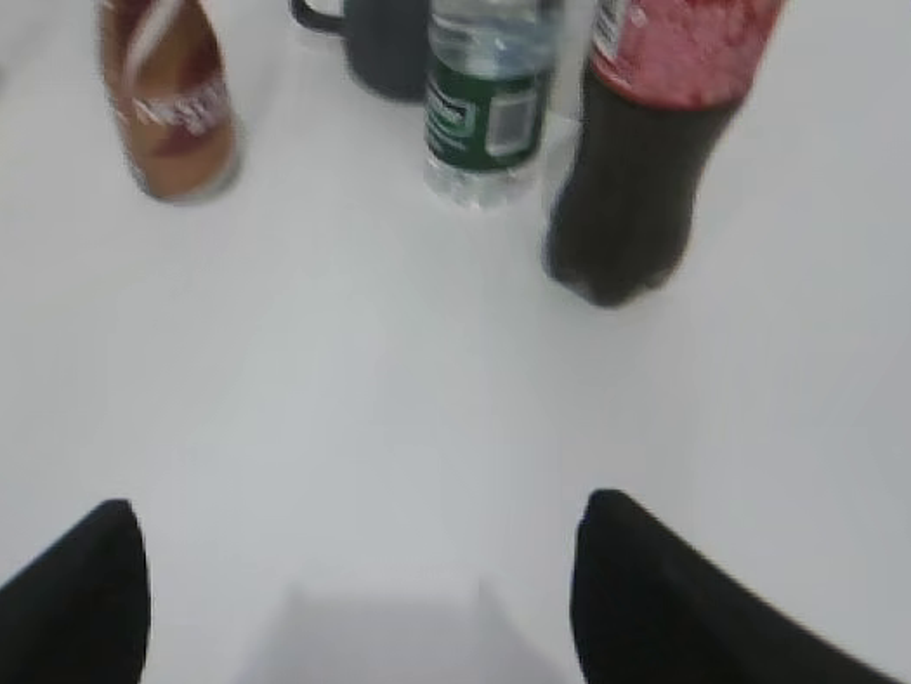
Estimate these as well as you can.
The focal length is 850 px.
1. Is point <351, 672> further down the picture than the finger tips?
Yes.
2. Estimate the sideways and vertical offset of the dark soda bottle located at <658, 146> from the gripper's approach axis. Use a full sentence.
To line the gripper up with the dark soda bottle located at <658, 146> in its own frame, it should move 10.5 cm to the right and 2.6 cm up.
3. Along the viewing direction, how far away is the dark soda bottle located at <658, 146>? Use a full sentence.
Along the camera's viewing axis, the dark soda bottle located at <658, 146> is 29.3 cm out.
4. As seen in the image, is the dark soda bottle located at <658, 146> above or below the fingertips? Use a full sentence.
The dark soda bottle located at <658, 146> appears above the fingertips in the image.
